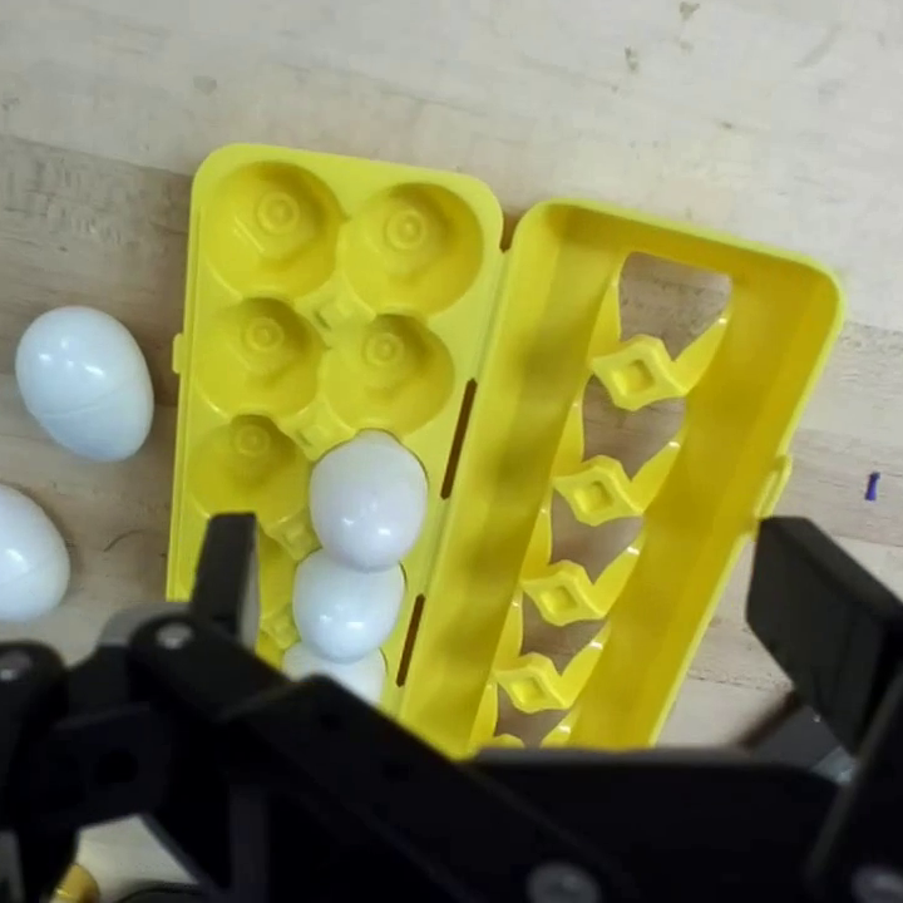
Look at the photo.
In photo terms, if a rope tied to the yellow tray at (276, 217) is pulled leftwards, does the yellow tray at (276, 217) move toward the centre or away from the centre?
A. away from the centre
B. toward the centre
A
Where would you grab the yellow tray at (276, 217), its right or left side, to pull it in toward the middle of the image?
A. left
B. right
B
